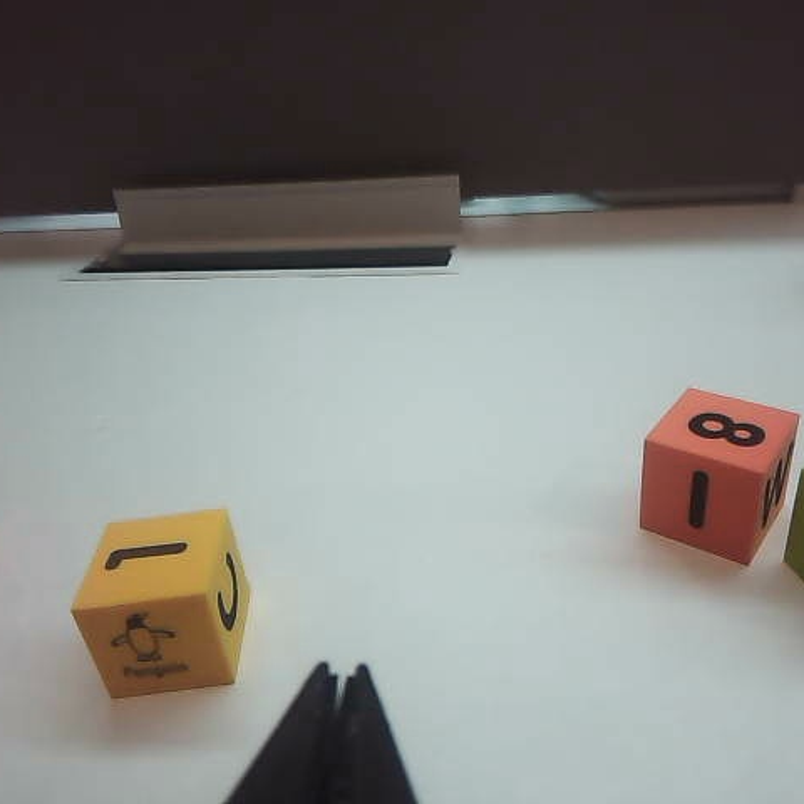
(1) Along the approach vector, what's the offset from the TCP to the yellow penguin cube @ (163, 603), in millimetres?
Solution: 137 millimetres
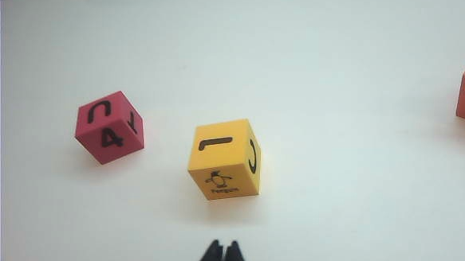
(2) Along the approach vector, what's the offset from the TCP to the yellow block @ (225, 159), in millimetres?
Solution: 176 millimetres
